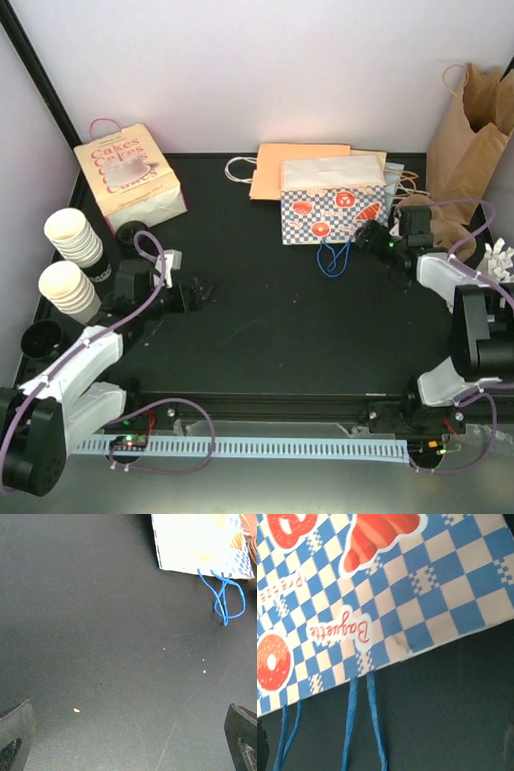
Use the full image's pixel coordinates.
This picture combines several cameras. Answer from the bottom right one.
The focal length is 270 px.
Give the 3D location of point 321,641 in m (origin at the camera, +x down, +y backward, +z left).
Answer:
(-0.001, -0.167, 0.040)

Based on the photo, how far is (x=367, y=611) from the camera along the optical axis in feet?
0.470

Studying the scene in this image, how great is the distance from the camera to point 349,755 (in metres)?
0.186

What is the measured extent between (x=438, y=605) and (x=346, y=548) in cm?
6.6

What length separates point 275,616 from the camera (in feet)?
0.629

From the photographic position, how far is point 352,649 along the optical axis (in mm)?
151

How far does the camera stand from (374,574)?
0.140 meters

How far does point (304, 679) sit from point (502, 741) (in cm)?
12.3

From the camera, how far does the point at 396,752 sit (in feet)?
0.551

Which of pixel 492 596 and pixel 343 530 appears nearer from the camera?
pixel 492 596

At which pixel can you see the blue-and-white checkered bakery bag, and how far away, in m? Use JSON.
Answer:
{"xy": [366, 580], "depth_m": 0.143}

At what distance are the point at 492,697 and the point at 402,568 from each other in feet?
0.267

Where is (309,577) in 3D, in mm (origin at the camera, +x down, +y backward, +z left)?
(-42, -169, 48)

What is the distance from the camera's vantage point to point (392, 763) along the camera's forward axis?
0.169 metres

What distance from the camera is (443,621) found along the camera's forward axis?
0.390ft

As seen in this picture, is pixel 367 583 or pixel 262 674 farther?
pixel 262 674

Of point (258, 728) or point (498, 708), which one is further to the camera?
point (498, 708)

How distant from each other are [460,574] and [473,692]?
0.219ft
